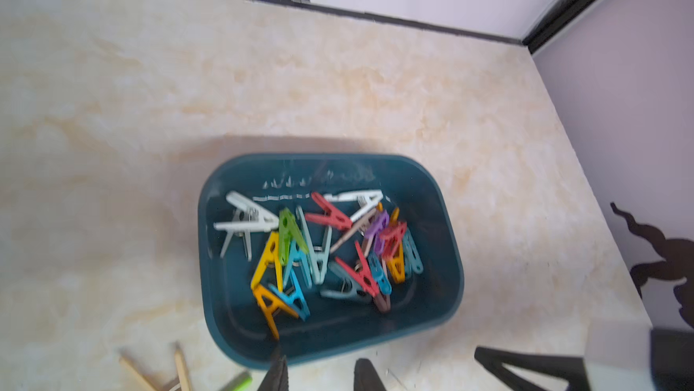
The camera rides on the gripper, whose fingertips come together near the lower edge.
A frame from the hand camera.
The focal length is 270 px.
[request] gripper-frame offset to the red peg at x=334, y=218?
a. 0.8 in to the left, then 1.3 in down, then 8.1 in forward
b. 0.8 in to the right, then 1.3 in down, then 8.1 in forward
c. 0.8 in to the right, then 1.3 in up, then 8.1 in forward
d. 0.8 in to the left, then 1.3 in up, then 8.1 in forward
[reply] b
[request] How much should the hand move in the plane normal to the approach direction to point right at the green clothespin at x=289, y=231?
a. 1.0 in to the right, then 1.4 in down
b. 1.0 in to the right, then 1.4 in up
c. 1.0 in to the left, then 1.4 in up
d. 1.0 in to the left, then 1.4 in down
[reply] d
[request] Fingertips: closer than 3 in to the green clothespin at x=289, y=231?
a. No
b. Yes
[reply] a
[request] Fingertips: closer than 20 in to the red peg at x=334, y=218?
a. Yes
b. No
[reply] a
